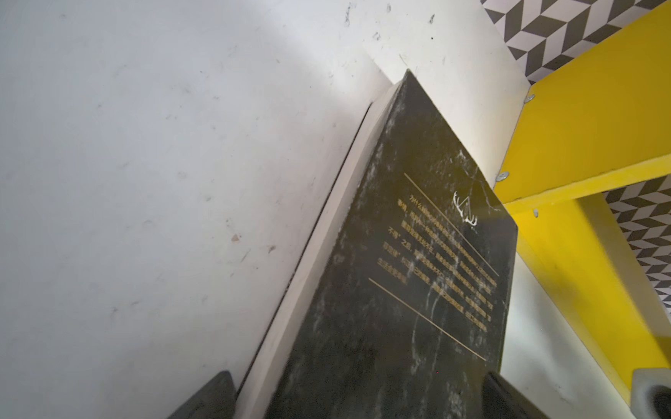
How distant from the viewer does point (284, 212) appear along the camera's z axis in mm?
124

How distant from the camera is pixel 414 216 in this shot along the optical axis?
0.128 meters

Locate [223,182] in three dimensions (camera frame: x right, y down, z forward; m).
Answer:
(-0.048, -0.010, 0.114)

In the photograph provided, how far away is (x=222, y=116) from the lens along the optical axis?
0.394 ft

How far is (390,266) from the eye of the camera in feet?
0.372

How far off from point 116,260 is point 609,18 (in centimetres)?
45.4

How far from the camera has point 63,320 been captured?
80 mm

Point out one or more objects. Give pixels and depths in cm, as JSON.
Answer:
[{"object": "book", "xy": [415, 285], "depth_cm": 11.8}]

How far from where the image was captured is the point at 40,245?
0.082 m

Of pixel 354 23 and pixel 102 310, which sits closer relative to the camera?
pixel 102 310

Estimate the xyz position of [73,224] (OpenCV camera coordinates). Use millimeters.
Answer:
(-86, 5, 87)

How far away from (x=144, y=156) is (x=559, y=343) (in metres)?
0.336

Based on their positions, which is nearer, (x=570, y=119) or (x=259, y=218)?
(x=259, y=218)

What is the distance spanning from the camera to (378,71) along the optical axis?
17.9 centimetres

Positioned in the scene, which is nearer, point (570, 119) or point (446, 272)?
point (446, 272)

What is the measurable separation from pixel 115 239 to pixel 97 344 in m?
0.032

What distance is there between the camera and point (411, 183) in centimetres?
13.3

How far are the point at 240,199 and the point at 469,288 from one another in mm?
128
